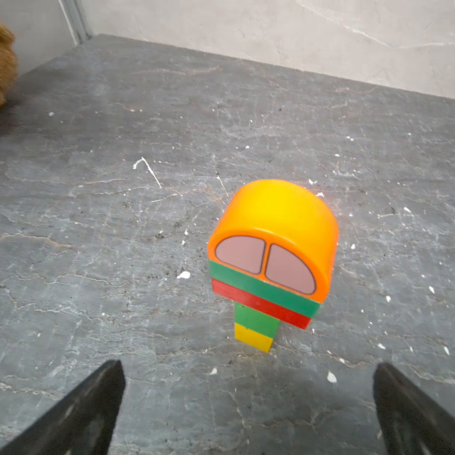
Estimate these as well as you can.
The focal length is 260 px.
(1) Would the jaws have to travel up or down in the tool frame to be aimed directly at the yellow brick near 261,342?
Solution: Down.
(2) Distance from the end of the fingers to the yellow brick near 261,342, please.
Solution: 0.12 metres.
